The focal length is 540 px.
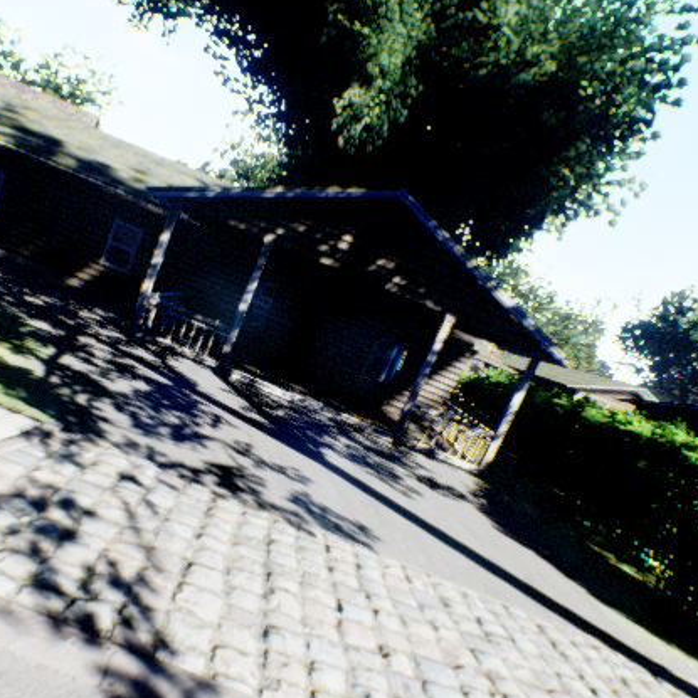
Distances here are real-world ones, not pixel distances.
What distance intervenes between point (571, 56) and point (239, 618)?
68.4ft

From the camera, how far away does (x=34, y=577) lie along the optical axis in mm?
3448

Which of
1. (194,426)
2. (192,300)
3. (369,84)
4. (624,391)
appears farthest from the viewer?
(624,391)

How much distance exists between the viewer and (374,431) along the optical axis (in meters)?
14.3

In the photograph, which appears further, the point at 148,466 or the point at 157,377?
the point at 157,377

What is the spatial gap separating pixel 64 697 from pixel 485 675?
370 centimetres

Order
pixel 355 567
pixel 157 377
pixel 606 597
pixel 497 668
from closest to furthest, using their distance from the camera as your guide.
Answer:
pixel 497 668 → pixel 355 567 → pixel 606 597 → pixel 157 377

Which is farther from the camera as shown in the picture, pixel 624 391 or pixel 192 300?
pixel 624 391

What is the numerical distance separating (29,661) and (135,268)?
55.5 feet

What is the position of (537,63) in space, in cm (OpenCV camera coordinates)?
(649, -1009, 2111)

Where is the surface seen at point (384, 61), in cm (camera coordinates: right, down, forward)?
(117, -1110, 2216)

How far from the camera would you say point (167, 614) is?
372cm

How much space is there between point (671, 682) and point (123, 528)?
22.3 ft

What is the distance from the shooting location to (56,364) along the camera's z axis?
27.8 feet

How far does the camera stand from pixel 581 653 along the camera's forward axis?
6478 mm

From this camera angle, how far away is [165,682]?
123 inches

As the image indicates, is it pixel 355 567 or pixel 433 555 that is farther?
pixel 433 555

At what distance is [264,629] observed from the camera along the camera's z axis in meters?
4.07

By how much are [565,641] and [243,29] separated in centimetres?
2945

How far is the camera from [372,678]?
4.11 m

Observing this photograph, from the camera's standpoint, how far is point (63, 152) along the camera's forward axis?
57.1ft

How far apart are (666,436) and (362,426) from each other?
21.5 ft

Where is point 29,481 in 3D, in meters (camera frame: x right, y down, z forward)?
(-2.96, 1.23, 4.55)
